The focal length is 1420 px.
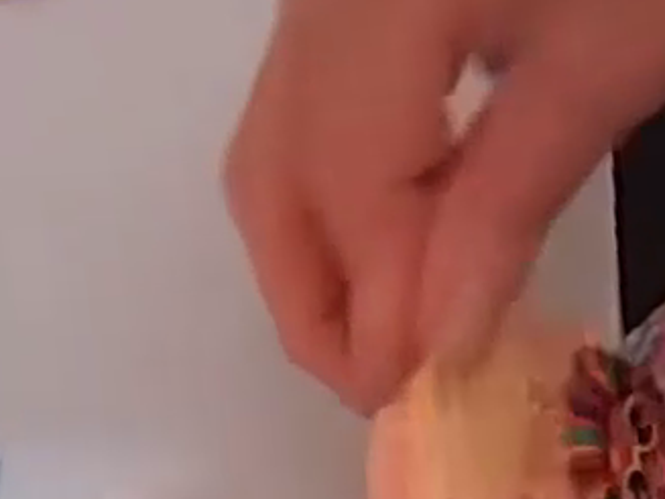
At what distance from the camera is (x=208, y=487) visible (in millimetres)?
311

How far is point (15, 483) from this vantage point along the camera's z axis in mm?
309

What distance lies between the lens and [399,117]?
0.241 metres

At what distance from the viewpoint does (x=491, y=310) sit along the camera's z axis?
0.808ft

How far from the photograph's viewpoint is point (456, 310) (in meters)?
0.245

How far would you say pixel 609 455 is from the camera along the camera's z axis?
276mm

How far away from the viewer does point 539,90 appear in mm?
245
